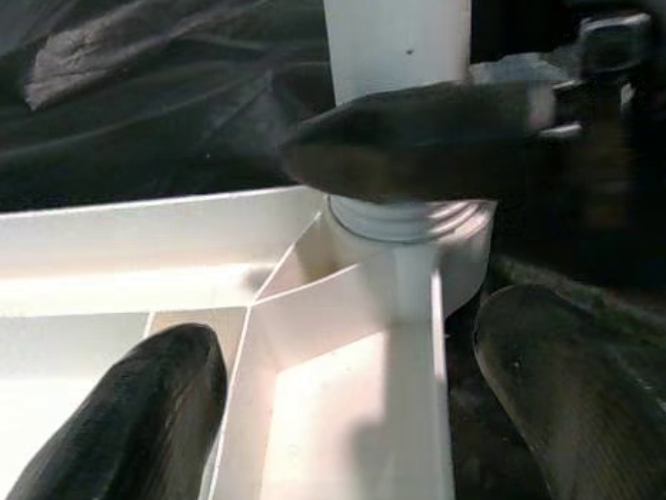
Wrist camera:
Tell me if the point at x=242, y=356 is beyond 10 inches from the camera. No
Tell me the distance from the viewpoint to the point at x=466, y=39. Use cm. Roughly 14.3 centimeters
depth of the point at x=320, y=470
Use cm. Roughly 14.6 centimeters
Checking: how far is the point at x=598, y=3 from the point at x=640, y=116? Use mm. Roughly 27 millimeters
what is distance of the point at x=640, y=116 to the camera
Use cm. Roughly 12.5 centimeters
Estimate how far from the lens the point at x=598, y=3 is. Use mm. Roughly 130 millimeters
